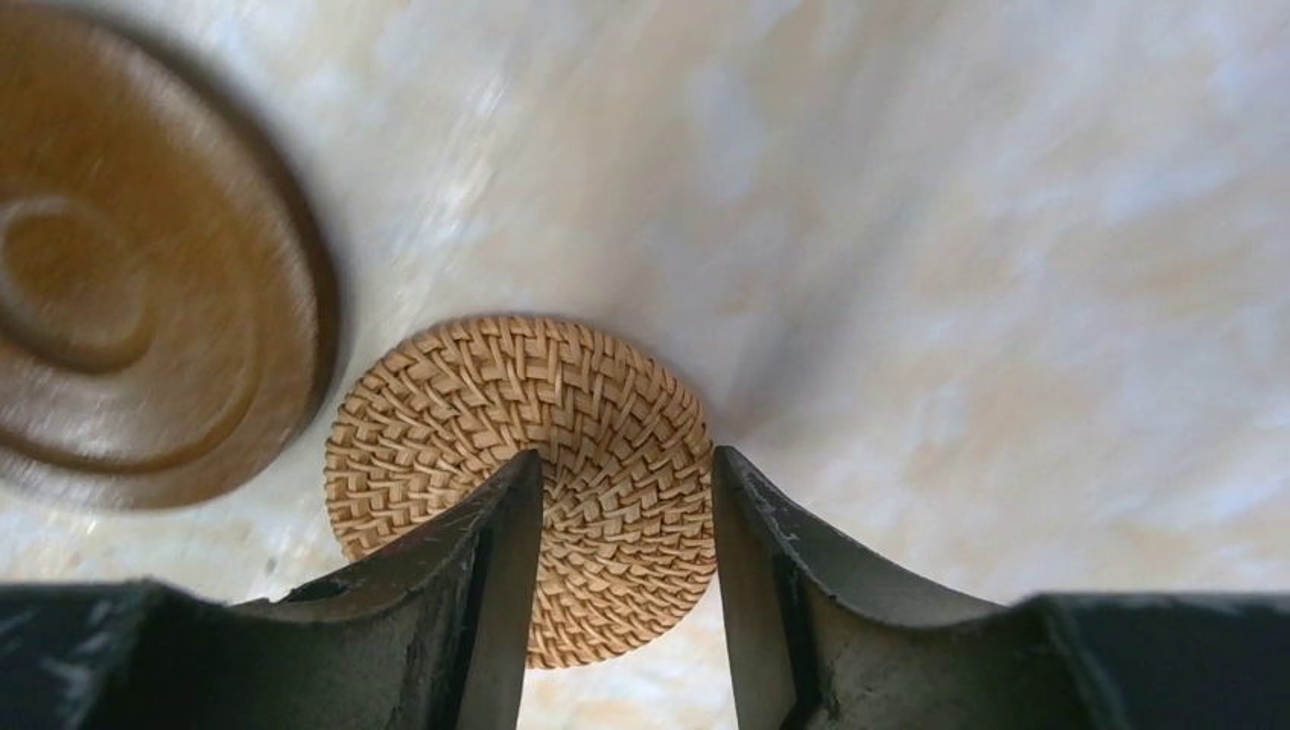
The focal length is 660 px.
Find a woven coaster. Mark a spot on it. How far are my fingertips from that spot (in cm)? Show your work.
Where the fingertips would meet: pixel (627, 460), depth: about 14.9 cm
Woven coaster: pixel (495, 387), depth: about 14.7 cm
Forward = object depth - fingertip depth = 14.7 - 14.9 = -0.2 cm
Right of the fingertips: about -3.0 cm
Down from the fingertips: about -1.7 cm
Straight-line distance = sqrt(forward^2 + right^2 + down^2) = sqrt((-0.2)^2 + (-3.0)^2 + (-1.7)^2) = 3.5 cm
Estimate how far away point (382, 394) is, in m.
0.149
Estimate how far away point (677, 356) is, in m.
0.147
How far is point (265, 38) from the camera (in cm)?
12.3
